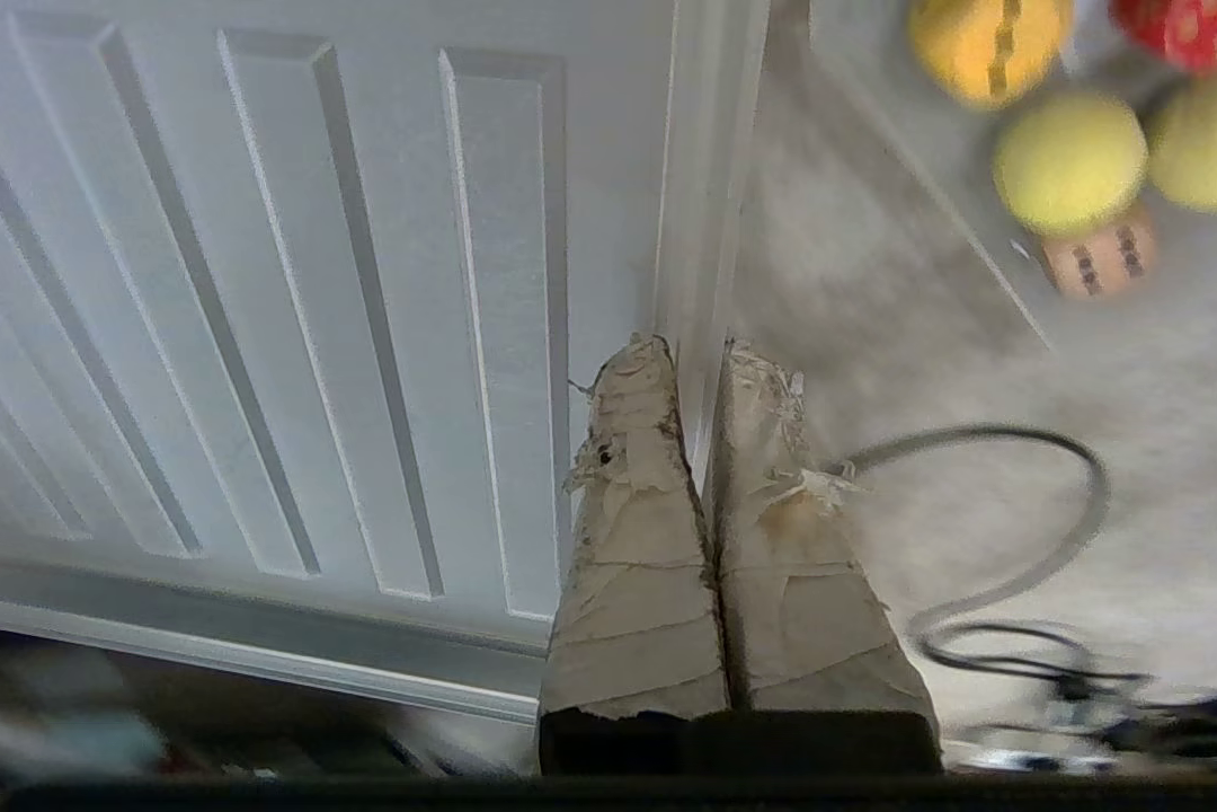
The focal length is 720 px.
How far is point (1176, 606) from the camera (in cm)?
69.8
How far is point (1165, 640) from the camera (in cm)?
74.6
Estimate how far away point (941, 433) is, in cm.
53.1
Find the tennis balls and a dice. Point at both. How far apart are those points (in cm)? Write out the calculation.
Tennis balls: pixel (1071, 165), depth ~ 33.7 cm
Dice: pixel (1102, 253), depth ~ 39.2 cm
Gap in the image plane ~ 5.9 cm
Depth gap = 39.2 - 33.7 = 5.5 cm
Distance = sqrt(gap in the image plane**2 + depth gap**2) = sqrt(5.9**2 + 5.5**2) = 8.1 cm
